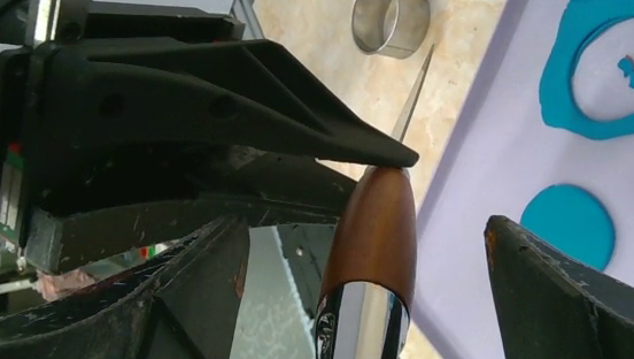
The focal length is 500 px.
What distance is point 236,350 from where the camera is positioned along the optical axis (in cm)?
75.0

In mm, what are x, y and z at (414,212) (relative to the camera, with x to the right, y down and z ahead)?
(33, 11, 166)

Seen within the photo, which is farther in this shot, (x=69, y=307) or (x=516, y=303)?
(x=516, y=303)

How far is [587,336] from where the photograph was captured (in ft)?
0.245

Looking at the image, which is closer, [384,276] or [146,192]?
[384,276]

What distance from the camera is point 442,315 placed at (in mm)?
387

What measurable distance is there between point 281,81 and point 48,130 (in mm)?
89

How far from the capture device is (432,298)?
1.304 feet

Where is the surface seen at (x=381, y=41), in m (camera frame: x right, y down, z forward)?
(0.059, -0.123, 0.437)

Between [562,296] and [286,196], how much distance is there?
0.118 m

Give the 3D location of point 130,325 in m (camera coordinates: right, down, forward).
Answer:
(-0.029, 0.022, 0.082)

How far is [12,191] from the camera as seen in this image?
0.142 meters

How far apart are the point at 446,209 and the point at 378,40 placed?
0.164m

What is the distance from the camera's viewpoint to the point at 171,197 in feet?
0.549

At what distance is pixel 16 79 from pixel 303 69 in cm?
10.2

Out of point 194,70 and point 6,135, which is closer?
point 6,135

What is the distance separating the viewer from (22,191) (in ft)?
0.457

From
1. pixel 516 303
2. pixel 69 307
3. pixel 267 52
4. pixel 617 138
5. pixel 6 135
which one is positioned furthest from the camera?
pixel 617 138

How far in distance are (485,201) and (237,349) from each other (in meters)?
0.512

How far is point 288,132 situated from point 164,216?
0.048 m

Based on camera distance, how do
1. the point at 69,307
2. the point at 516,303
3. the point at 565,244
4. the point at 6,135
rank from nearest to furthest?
the point at 69,307
the point at 516,303
the point at 6,135
the point at 565,244

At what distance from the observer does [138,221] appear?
0.161 metres

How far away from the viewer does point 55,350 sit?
0.211 ft
